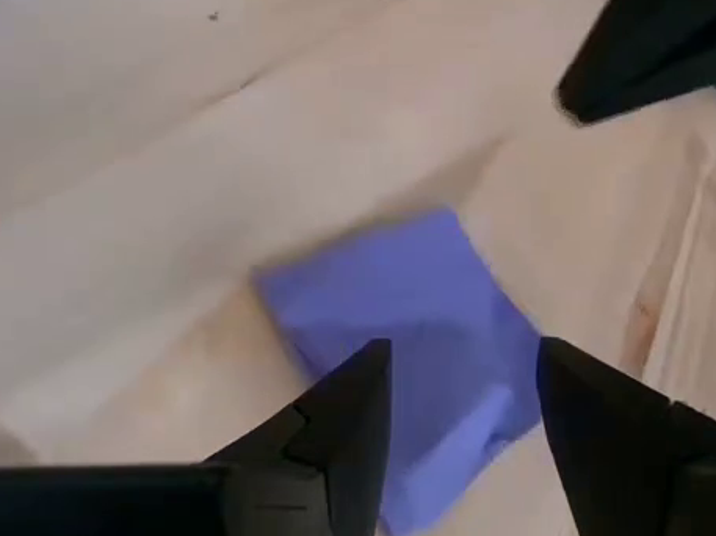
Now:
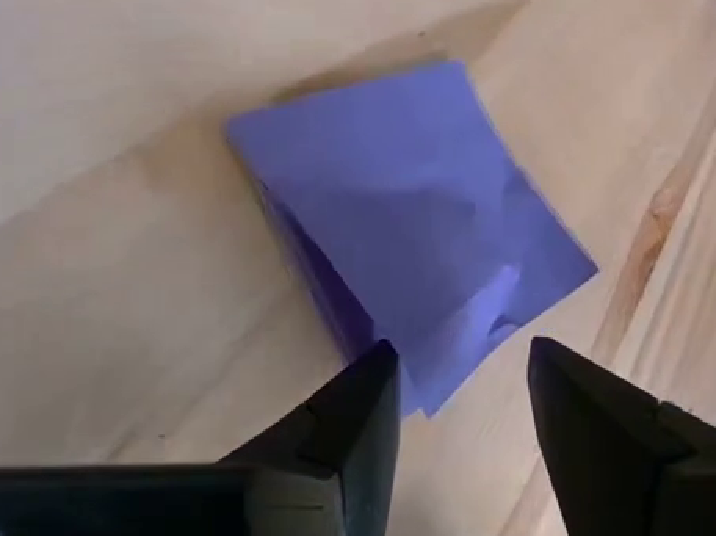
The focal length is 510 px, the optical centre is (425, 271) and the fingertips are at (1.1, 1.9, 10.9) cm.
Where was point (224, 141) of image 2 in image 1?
[257, 296]
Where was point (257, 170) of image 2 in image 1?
[282, 316]
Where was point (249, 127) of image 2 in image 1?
[277, 280]
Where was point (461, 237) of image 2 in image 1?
[455, 362]
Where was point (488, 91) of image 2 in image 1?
[475, 229]
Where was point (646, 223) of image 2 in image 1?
[635, 316]
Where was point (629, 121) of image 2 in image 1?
[603, 233]
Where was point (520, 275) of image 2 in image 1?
[511, 391]
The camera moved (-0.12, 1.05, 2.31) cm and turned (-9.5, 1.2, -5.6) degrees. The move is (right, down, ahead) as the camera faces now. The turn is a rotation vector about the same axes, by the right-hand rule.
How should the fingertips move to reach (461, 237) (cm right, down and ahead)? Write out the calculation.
Same point in image 1: (455, 362)
Lens distortion: small
With the camera's turn undone = (455, 362) rotated by (9.5, -1.2, 5.6) degrees = (439, 278)
Shift in y = 278 - 237 = 41 px
Pixels from centre = 278 - 271 = 7 px
Depth = (focal length * move down - pixels from centre * move ahead) / shift = (510 * 1.05 - 7 * 2.31) / 41 = (535.5 - 16.17) / 41 = 519.33 / 41 = 12.7 cm
Right of the camera = (x - centre x) * depth / focal length = (461 - 425) * 12.7 / 510 = 0.9 cm
Down from the camera = (y - centre y) * depth / focal length = (237 - 271) * 12.7 / 510 = -0.8 cm
Offset = (right, down, depth) - fingertips = (0.9, -0.8, 12.7) - (1.1, 1.9, 10.9) = (-0.2, -2.7, 1.8) cm
Is that point where the fingertips would close? no
